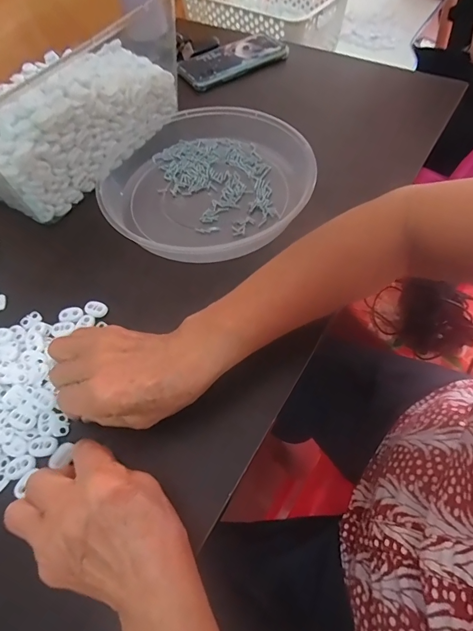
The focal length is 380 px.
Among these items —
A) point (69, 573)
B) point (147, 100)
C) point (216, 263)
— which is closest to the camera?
point (69, 573)

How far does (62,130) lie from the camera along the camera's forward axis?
0.389 metres

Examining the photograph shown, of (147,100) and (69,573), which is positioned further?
(147,100)

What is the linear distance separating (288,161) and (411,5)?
33.02 inches

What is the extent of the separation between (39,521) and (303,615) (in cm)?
29.8

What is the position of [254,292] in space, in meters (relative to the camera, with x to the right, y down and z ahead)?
(0.014, -0.017, 0.282)

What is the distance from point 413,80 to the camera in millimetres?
545

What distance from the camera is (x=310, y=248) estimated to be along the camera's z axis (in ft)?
0.928

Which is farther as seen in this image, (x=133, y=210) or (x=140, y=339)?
(x=133, y=210)

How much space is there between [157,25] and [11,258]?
436mm

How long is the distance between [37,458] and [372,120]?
0.563m

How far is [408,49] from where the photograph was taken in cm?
79.4

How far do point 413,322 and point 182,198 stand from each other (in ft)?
1.594

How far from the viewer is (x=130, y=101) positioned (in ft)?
1.462

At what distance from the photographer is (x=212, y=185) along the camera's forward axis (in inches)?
17.85

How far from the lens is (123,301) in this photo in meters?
0.376

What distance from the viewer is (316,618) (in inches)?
14.89

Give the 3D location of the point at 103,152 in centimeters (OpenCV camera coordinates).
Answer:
(-15.8, -19.3, 45.0)

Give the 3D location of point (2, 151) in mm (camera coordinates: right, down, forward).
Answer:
(-232, -163, 377)

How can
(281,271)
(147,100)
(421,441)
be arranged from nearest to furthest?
(281,271)
(421,441)
(147,100)

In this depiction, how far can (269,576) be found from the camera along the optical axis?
0.397 metres

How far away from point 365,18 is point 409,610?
108.9 centimetres

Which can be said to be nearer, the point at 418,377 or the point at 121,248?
the point at 121,248
